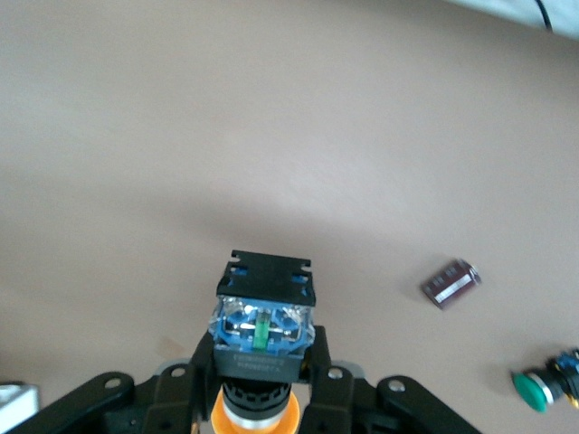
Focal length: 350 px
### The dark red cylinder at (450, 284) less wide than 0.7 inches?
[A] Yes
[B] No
B

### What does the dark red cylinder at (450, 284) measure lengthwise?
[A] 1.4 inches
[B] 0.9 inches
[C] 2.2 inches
C

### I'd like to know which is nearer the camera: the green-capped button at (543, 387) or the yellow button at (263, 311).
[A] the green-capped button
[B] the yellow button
B

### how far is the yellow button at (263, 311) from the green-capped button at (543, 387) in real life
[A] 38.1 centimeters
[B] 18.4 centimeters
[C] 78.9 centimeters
A

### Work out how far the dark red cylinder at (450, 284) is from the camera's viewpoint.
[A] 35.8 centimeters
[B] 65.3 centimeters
A

